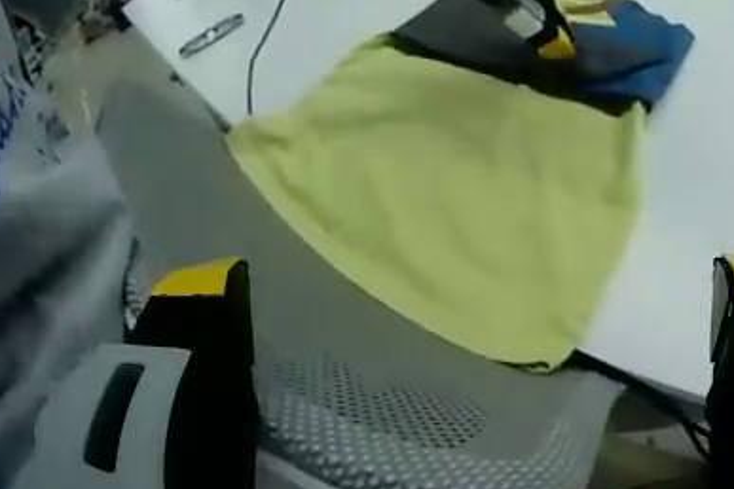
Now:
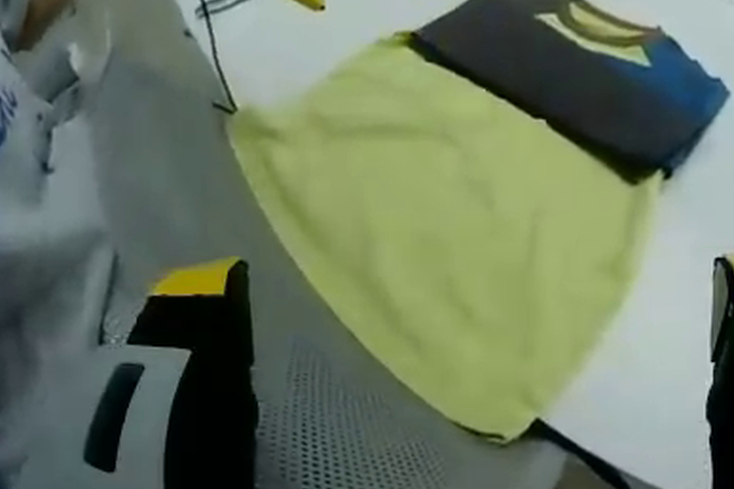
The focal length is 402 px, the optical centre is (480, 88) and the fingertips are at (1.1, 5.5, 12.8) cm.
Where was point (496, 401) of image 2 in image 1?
[530, 333]
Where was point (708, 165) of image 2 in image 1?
[686, 99]
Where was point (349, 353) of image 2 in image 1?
[376, 316]
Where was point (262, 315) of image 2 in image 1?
[263, 312]
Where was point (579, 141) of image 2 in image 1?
[561, 97]
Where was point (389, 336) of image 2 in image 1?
[414, 294]
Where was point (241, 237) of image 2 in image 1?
[247, 235]
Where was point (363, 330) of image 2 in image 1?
[387, 294]
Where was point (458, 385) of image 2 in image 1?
[489, 326]
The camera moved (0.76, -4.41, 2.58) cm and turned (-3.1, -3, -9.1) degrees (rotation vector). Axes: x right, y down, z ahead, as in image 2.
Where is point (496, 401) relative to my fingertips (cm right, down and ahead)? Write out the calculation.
Match in image 1: (530, 333)
Lens distortion: too large to triangulate
Depth by eye: about 17.8 cm
Right of the camera: about 0.9 cm
Down from the camera: about 17.8 cm
Offset = (right, down, depth) - fingertips = (0.9, 17.8, 17.8) - (1.1, 5.5, 12.8) = (-0.2, 12.3, 5.0) cm
If I closed now, would that point be between the fingertips? no
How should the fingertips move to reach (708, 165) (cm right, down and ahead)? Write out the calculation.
Match in image 1: (686, 99)
Lens distortion: too large to triangulate
Depth by eye: about 30.3 cm
Right of the camera: about 19.7 cm
Down from the camera: about 6.7 cm
Offset = (right, down, depth) - fingertips = (19.7, 6.7, 30.3) - (1.1, 5.5, 12.8) = (18.6, 1.2, 17.5) cm
If I closed now, would that point be between the fingertips? no
